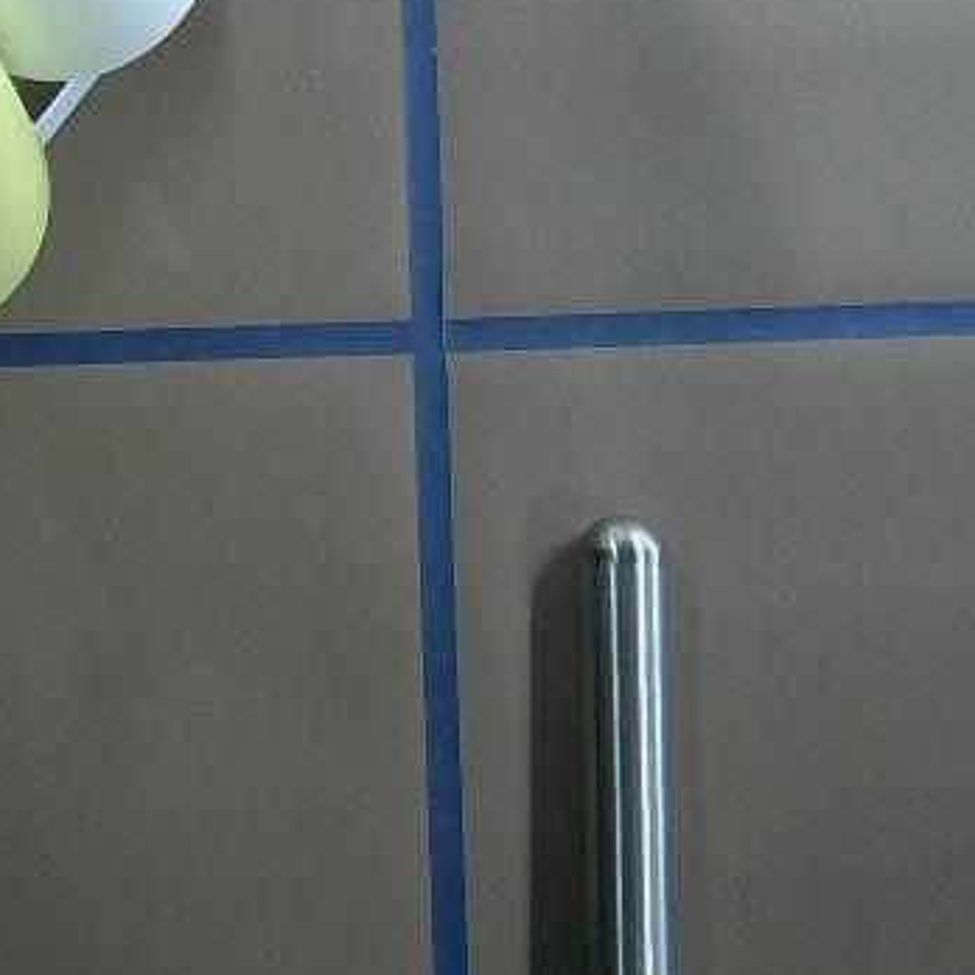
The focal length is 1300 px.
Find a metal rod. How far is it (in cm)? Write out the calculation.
Position in the image: (628, 721)
Edges: (593, 787), (666, 787)
Size in the image = 666 - 593 = 73 px
Actual size ≈ 2.0 cm
Distance = focal length * actual size / size in the image = 1300 * 2.0 / 73 = 35.6 cm
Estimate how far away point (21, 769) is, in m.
0.377
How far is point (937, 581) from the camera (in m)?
0.369
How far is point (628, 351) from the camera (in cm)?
37.4
